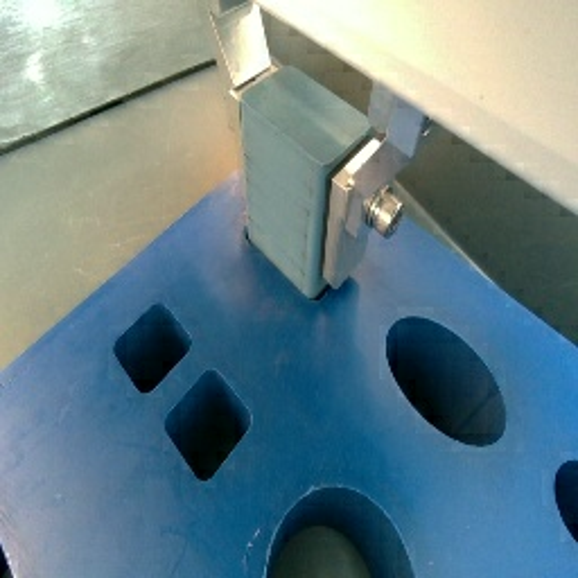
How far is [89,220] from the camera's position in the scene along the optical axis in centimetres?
23.4

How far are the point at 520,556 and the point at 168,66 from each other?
33.8cm

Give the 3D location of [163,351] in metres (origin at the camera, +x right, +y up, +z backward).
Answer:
(-0.052, -0.021, -0.155)

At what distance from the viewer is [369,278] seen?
0.149 m

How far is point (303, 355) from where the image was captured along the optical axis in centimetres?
13.2

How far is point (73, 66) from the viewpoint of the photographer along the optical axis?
279 millimetres

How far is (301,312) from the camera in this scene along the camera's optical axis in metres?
0.141

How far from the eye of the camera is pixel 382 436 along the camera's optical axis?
11.8 cm

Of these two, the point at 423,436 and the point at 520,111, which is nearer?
the point at 520,111

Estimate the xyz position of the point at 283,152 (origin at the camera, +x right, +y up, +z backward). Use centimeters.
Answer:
(0.0, 3.2, -11.1)

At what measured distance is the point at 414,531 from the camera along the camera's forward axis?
106mm

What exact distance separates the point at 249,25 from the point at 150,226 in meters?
0.139

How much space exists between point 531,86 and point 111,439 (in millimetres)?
133

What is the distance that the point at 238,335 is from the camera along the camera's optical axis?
0.136 metres

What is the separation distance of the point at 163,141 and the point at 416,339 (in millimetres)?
220

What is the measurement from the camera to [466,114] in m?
0.070

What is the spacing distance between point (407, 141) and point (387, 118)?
0.010 meters

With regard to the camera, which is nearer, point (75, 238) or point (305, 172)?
point (305, 172)

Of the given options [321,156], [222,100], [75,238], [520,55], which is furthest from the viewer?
[222,100]

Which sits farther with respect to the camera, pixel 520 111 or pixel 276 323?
pixel 276 323

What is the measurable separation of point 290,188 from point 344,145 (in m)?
0.021

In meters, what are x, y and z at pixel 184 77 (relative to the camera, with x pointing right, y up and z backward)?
(-0.089, 0.143, -0.316)

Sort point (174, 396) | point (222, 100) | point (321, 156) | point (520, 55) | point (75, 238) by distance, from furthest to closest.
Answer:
1. point (222, 100)
2. point (75, 238)
3. point (174, 396)
4. point (321, 156)
5. point (520, 55)
